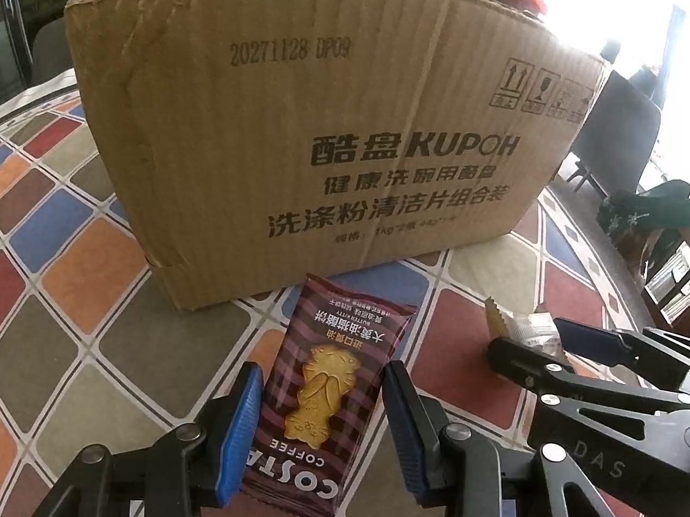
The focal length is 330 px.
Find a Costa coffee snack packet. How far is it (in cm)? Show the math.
Pixel: (342, 336)
Opposite edges: (269, 377), (370, 416)
Size in pixels = √((370 - 269)² + (416 - 377)²) = 108 px
Physical size ≈ 3.9 cm
Distance from the camera = focal length · physical size / size in pixels = 330 · 3.9 / 108 = 11.9 cm
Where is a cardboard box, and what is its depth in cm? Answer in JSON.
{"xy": [285, 120], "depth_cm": 9.0}
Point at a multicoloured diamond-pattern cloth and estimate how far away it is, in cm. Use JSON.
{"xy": [38, 341], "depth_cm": 14.6}
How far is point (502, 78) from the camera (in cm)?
9.3
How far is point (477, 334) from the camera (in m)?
0.18
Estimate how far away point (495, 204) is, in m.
0.17
